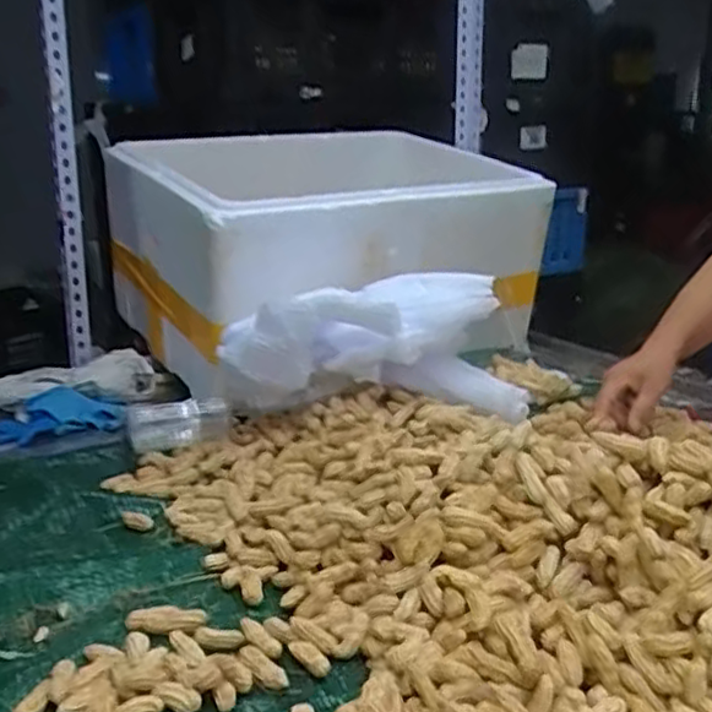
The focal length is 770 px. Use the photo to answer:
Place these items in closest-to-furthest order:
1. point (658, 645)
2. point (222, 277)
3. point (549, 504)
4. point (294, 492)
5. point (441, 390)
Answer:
point (658, 645) < point (549, 504) < point (294, 492) < point (441, 390) < point (222, 277)

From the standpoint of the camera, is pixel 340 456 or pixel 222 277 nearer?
pixel 340 456

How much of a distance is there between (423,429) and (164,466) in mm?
310

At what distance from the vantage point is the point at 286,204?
1026 millimetres

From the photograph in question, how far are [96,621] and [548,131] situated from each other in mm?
1791

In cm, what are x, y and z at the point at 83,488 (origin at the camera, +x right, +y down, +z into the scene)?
(-31.0, 15.1, 87.7)

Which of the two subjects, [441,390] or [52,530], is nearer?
[52,530]

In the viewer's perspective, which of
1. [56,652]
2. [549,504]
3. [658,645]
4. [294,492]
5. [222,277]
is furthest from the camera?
[222,277]

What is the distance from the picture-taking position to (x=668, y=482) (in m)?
0.641

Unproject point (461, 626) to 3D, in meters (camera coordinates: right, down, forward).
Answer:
(0.080, 0.206, 0.586)

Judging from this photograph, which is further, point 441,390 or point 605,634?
point 441,390

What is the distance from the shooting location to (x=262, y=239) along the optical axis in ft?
3.387

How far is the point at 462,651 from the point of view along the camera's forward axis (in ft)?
1.849

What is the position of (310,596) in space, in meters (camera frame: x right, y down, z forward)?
(-0.039, 0.205, 0.657)

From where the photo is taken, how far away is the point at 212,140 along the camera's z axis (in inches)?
55.79

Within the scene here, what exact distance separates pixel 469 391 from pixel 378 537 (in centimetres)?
27.9

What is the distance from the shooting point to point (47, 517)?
0.814m

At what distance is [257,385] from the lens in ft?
2.907

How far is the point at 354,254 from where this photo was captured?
112.3cm

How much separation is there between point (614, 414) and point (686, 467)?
0.959ft

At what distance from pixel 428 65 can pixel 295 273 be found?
98.7 centimetres

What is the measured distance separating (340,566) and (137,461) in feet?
1.148

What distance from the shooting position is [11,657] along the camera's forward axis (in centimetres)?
60.4
